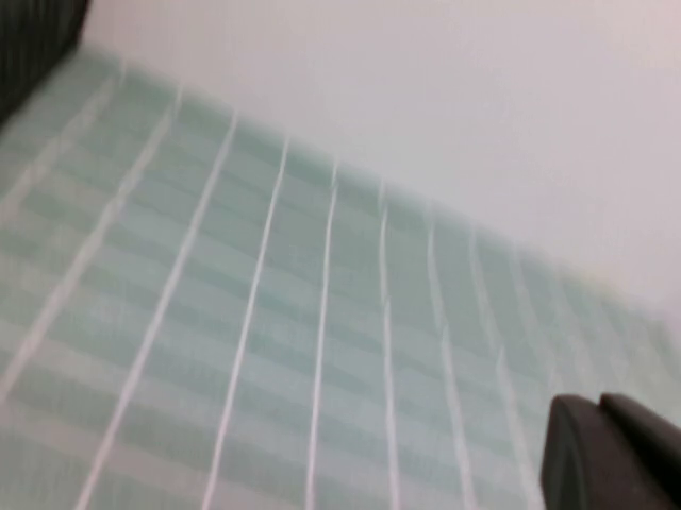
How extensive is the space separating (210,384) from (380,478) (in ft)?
0.34

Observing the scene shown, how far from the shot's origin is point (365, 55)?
0.52 meters

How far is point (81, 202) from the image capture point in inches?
15.45

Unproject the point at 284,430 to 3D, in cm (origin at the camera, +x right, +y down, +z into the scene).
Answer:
(-2.4, 8.8, 33.5)

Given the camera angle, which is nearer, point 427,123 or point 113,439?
point 113,439

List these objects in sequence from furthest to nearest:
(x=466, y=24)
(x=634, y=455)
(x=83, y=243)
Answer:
1. (x=466, y=24)
2. (x=83, y=243)
3. (x=634, y=455)

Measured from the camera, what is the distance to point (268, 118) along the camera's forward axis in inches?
21.61

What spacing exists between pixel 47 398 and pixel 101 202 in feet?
0.50

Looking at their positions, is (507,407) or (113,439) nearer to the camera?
(113,439)

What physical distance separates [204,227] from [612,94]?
348 millimetres

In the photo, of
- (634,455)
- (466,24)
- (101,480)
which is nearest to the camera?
(634,455)

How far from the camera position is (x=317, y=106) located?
542mm

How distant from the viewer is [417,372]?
0.42 metres

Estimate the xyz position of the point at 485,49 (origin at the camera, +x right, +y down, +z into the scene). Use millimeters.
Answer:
(121, -169, 511)

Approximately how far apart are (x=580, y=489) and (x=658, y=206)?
0.57 m

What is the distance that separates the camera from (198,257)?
1.331ft

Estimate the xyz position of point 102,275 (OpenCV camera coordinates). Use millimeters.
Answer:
(-126, 7, 356)

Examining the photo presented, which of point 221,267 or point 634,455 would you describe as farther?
point 221,267

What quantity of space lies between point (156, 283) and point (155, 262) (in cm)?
1.7

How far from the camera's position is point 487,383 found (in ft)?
1.49

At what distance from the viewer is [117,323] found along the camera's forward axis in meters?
0.34

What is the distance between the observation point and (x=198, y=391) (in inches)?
12.89

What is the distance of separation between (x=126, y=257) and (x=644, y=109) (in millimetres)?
429
